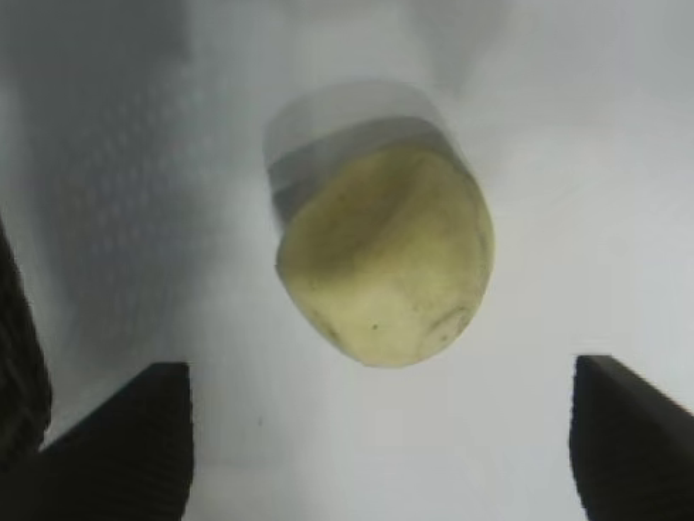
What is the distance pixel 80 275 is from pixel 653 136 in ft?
0.539

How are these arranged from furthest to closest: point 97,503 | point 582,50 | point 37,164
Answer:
point 37,164
point 582,50
point 97,503

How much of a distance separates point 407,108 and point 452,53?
0.66 inches

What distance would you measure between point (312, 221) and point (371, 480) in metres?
0.110

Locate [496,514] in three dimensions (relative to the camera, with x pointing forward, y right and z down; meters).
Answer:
(0.227, 0.046, 0.078)

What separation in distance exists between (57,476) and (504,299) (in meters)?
0.127

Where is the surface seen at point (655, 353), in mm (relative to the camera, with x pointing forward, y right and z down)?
(186, 78, 24)

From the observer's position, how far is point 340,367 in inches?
8.54

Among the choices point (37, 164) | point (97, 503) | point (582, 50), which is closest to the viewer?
point (97, 503)

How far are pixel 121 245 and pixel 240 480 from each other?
92mm

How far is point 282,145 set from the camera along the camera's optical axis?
18.3 centimetres

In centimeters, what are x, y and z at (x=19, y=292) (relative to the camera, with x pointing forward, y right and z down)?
(23.8, -10.4, 1.0)

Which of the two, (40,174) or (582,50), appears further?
(40,174)

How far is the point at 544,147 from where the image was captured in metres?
0.165

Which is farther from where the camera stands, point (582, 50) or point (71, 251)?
point (71, 251)

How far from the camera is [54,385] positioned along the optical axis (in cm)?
24.9

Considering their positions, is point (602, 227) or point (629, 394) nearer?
point (629, 394)

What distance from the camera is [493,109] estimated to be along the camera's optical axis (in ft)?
0.537

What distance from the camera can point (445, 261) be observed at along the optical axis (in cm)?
15.1

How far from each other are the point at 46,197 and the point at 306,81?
0.089 m

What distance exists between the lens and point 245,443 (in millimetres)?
243

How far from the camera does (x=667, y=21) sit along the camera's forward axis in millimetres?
145

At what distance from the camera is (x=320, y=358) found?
0.712 ft
